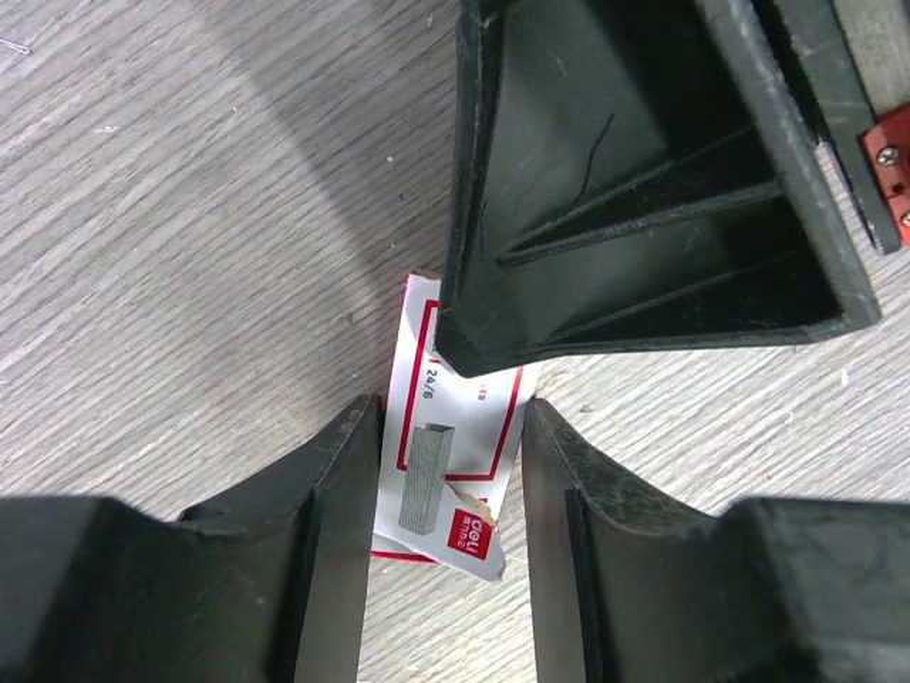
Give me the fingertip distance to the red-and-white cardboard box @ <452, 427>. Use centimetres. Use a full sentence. From the end effector fingertips to the red-and-white cardboard box @ <452, 427> it is 0.8cm.
